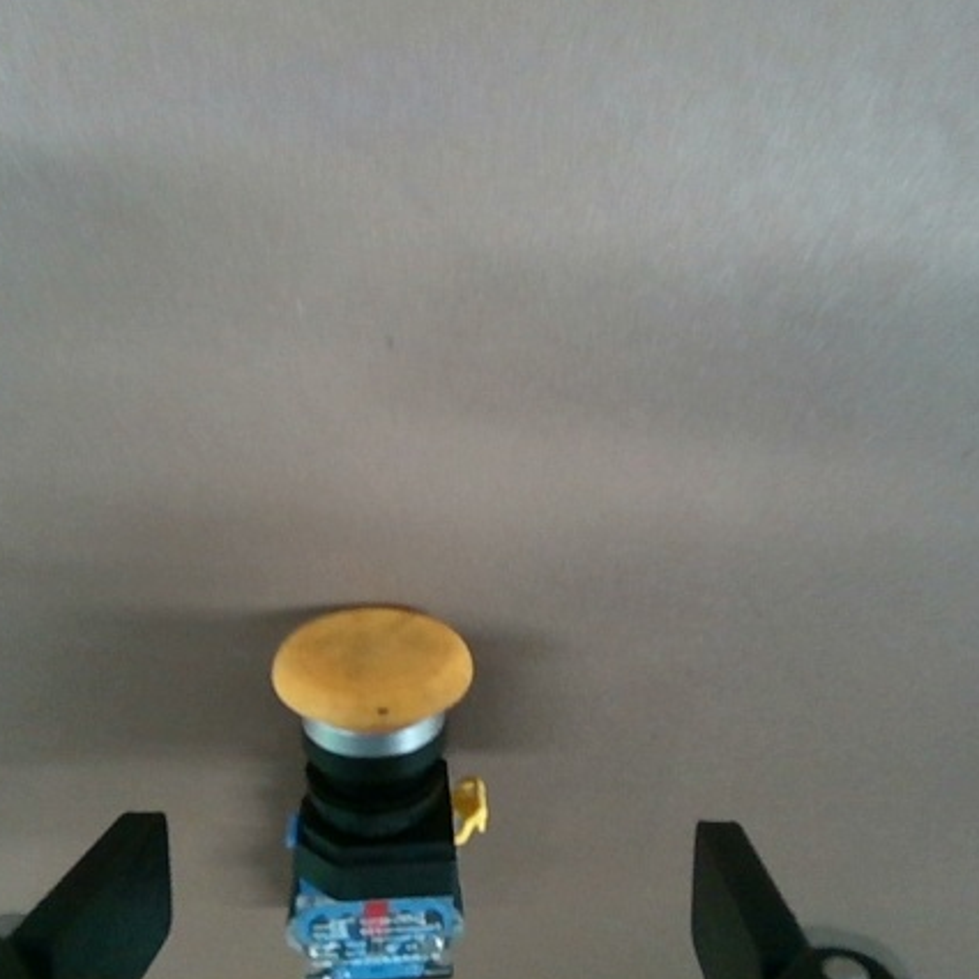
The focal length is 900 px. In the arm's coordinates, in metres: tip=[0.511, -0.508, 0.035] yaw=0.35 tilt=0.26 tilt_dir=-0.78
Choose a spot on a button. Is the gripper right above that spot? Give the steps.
Button: pixel (372, 818)
Where the gripper would land: (427, 812)
Offset right in the picture ≈ -0.010 m
Offset up in the picture ≈ 0.001 m
Picture right, in the arm's axes = (cos(yaw), sin(yaw)) = (cos(0.35), sin(0.35)) = (0.939, 0.343)
Picture up, in the arm's axes = (-sin(yaw), cos(yaw)) = (-0.343, 0.939)
Move = offset right × picture right + offset up × picture up = -0.010 × (0.939, 0.343) + 0.001 × (-0.343, 0.939) = (-0.010, -0.002) m
New position = tip + move = (0.511, -0.508) + (-0.010, -0.002) = (0.501, -0.510) m
Length of the move = √((-0.010)² + (-0.002)²) = 0.010 m
Lined up (within 0.02 m)? 0.010 < 0.02, so yes
